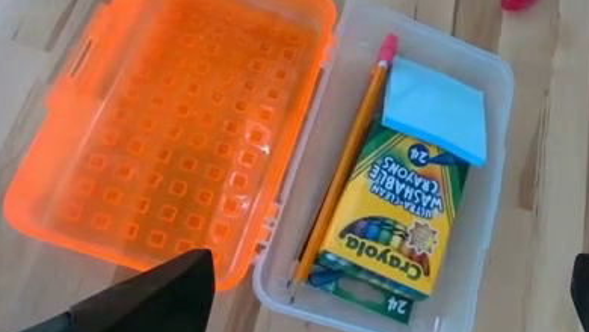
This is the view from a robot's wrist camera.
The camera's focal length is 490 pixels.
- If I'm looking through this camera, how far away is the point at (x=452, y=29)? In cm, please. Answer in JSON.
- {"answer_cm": 39.7}
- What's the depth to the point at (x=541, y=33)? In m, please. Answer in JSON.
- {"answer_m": 0.408}
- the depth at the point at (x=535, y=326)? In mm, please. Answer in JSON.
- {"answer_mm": 315}
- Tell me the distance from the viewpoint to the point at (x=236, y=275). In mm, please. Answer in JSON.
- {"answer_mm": 305}
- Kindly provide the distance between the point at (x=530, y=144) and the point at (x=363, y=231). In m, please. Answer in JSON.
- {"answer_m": 0.173}
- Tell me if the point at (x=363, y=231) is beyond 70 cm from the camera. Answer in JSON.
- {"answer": false}
